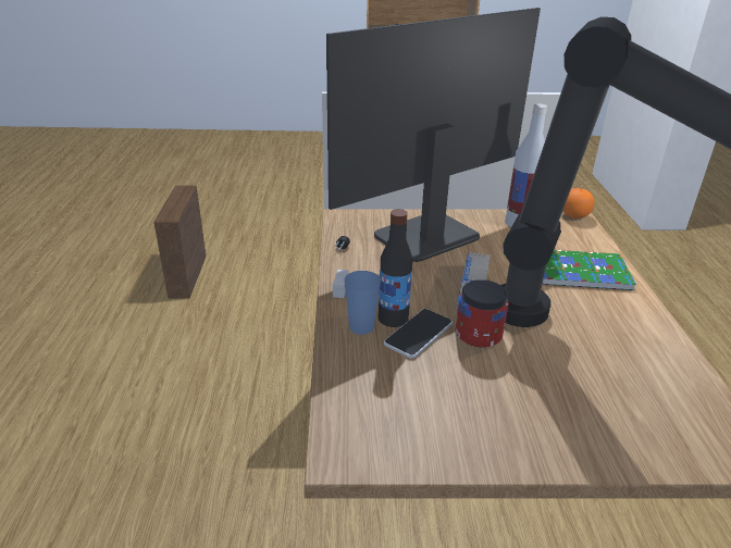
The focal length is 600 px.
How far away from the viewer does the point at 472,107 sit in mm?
1371

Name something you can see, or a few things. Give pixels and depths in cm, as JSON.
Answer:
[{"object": "monitor", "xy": [425, 112], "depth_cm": 129.5}, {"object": "phone", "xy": [418, 333], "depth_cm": 114.0}, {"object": "bottle", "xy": [525, 164], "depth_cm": 143.8}]

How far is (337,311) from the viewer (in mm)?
1208

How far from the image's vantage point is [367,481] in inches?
33.78

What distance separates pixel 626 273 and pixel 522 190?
1.014ft

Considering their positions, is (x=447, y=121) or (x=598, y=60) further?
(x=447, y=121)

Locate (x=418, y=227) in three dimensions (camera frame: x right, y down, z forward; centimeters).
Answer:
(13.2, -11.4, 150.1)

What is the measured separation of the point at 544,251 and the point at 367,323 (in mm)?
346

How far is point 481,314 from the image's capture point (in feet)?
3.532

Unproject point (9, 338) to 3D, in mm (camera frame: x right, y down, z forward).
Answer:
(-1487, 271, 2474)

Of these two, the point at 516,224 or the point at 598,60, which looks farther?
the point at 516,224

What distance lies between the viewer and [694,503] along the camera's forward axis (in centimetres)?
187.4

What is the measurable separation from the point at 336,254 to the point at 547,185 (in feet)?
1.747

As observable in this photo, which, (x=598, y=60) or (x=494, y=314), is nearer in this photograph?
(x=598, y=60)

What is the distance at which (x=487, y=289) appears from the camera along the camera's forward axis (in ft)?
3.627

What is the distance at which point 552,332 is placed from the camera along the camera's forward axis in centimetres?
116.5

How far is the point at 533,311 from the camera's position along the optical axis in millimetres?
1162

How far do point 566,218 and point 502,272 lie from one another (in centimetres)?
35.2
